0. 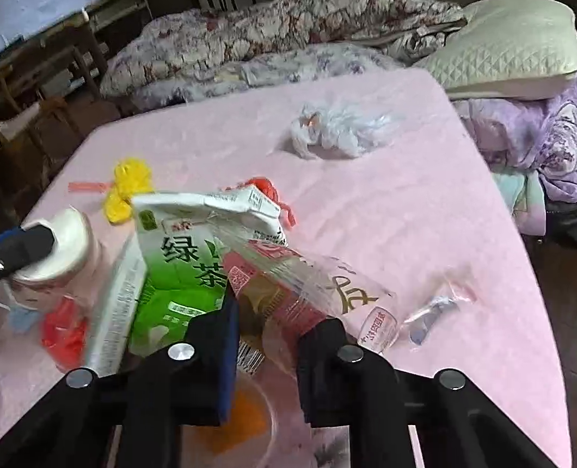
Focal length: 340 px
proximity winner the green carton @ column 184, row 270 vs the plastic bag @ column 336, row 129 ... The green carton
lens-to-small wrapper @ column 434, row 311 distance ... 0.160 meters
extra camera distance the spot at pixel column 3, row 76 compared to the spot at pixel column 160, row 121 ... 0.692 meters
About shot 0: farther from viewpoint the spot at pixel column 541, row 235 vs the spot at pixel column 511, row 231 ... The spot at pixel column 541, row 235
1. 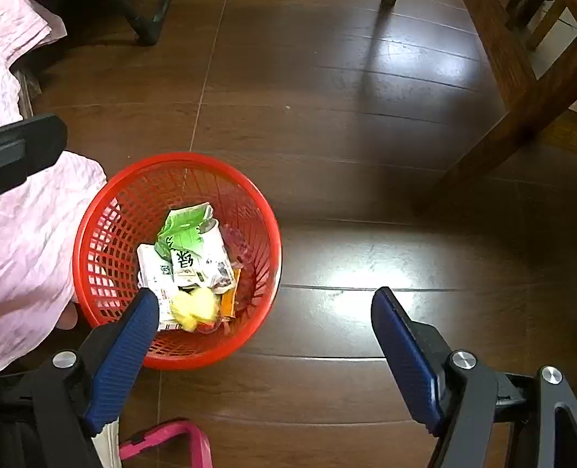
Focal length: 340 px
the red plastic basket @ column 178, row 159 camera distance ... 0.309 meters
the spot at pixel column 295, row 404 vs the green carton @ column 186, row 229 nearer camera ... The green carton @ column 186, row 229
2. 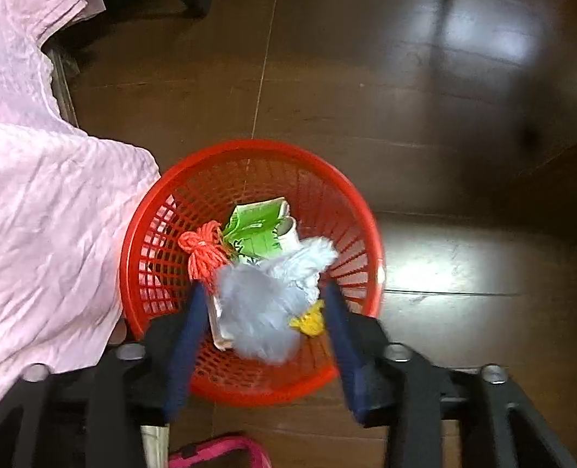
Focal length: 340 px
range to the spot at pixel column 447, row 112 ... 0.439 meters
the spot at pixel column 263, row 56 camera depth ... 0.479 meters
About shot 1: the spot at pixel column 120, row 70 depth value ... 0.543 meters
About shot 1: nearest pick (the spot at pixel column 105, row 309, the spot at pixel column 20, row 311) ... The spot at pixel column 20, row 311
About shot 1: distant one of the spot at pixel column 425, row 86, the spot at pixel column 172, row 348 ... The spot at pixel column 425, row 86
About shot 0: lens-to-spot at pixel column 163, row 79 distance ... 1.062 meters
